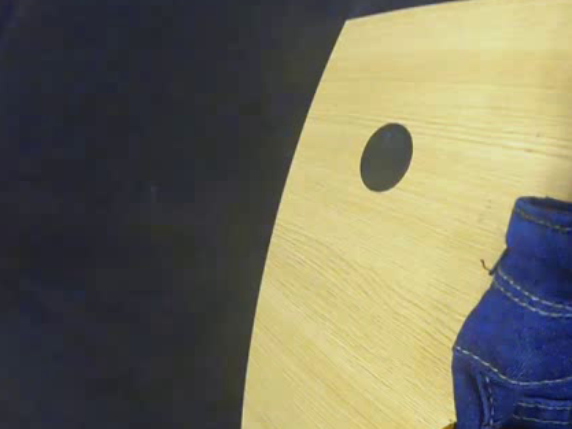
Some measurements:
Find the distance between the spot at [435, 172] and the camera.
Looks like 0.241 meters.
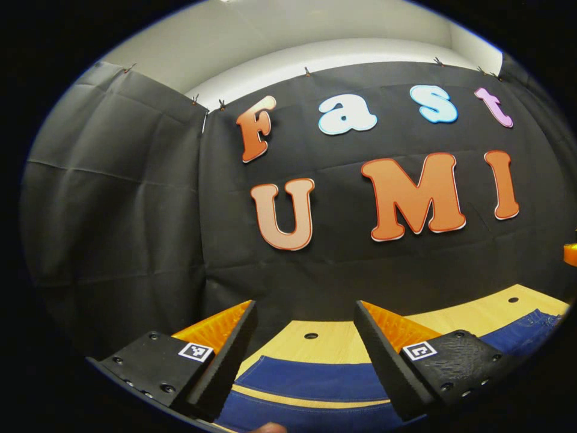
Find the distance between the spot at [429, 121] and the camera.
Looks like 0.625 meters.
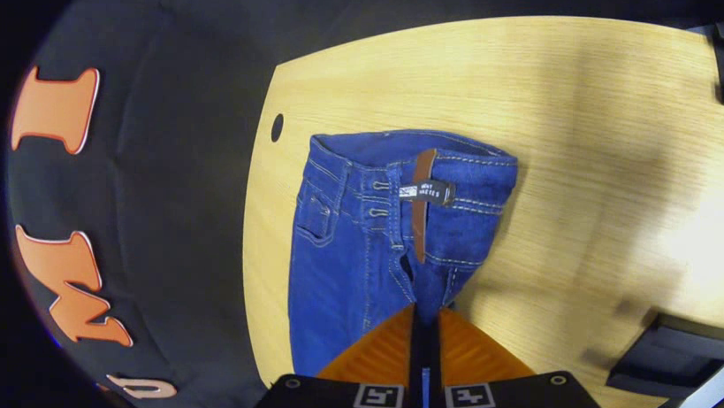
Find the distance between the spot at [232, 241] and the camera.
Looks like 0.558 meters.
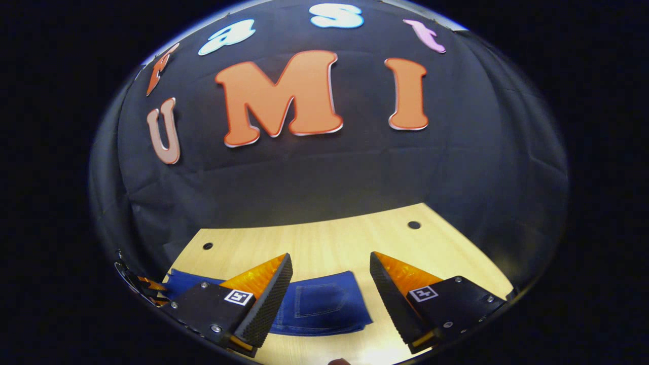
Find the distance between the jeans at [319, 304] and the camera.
Looks like 0.250 meters.
